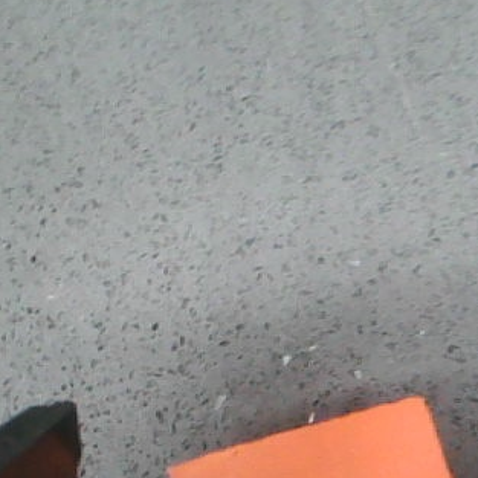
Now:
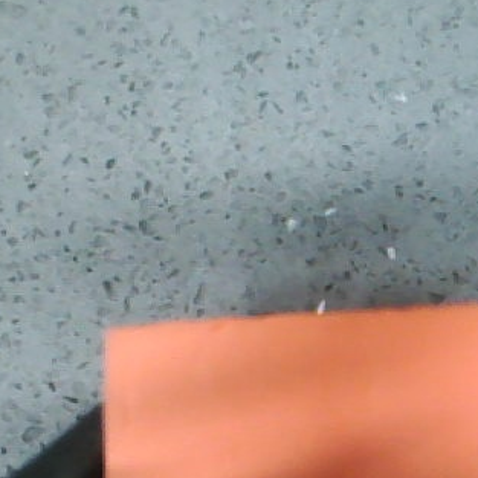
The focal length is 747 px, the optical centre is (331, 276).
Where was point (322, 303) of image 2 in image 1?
[312, 414]
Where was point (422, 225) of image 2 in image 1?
[378, 352]
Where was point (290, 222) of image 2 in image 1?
[285, 358]
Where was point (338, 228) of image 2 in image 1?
[319, 359]
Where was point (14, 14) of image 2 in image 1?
[79, 226]
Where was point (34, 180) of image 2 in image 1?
[102, 344]
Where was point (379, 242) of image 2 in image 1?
[349, 367]
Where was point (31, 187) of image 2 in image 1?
[100, 348]
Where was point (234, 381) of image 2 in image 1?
[269, 465]
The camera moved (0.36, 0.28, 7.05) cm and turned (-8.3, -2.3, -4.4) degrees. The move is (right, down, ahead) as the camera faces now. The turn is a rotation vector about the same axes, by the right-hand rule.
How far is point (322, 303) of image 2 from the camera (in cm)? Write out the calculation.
Match in image 1: (312, 414)
Lens distortion: small
Corrected for the turn = (312, 414) rotated by (8.3, 2.3, 4.4) degrees = (336, 304)
Disparity in x = 336 - 322 = 14 px
Pixels from centre = 336 - 331 = 5 px
Depth = (focal length * move right - pixels from centre * move ahead) / disparity = (747 * 0.36 - 5 * 7.05) / 14 = (268.92 - 35.25) / 14 = 233.67 / 14 = 16.7 cm
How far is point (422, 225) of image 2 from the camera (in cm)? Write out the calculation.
Match in image 1: (378, 352)
Lens distortion: small
Corrected for the turn = (378, 352) rotated by (8.3, 2.3, 4.4) degrees = (406, 248)
Disparity in y = 248 - 225 = 23 px
Pixels from centre = 248 - 276 = -28 px
Depth = (focal length * move down - pixels from centre * move ahead) / disparity = (747 * 0.28 - (-28) * 7.05) / 23 = (209.16 - (-197.4)) / 23 = 406.56 / 23 = 17.7 cm
